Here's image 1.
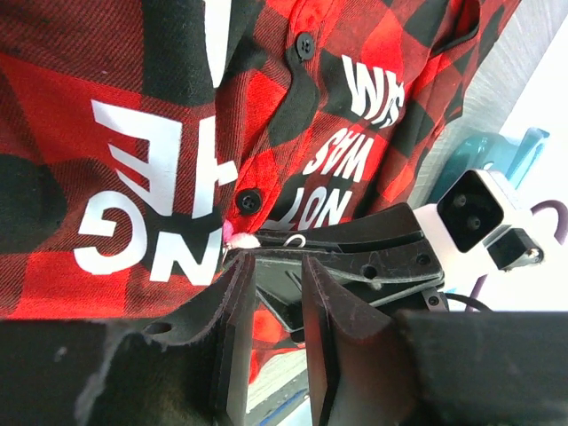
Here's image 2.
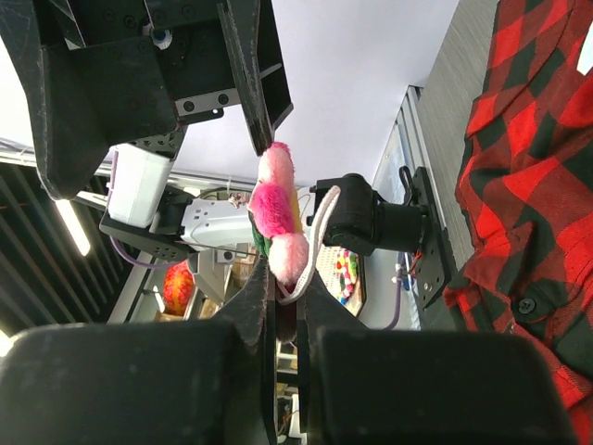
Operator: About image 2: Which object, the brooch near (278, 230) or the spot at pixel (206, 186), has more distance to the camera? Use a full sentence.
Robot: For the brooch near (278, 230) versus the spot at pixel (206, 186), the deeper object is the spot at pixel (206, 186).
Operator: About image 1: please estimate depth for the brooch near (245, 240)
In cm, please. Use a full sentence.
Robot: The camera sees the brooch near (245, 240) at a depth of 17.2 cm.
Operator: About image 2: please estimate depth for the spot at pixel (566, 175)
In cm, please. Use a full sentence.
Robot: The distance from the camera to the spot at pixel (566, 175) is 23.1 cm.
